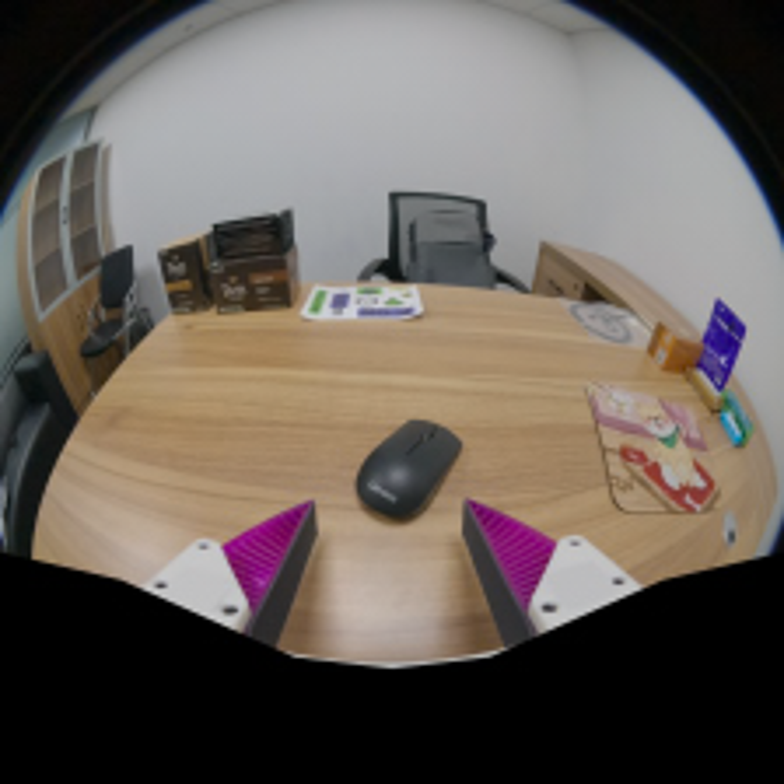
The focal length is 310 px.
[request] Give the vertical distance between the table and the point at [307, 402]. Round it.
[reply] Roughly 0 cm
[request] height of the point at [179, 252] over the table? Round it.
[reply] Roughly 13 cm
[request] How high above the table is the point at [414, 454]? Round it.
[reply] Roughly 3 cm
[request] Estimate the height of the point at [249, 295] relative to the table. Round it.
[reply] Roughly 3 cm
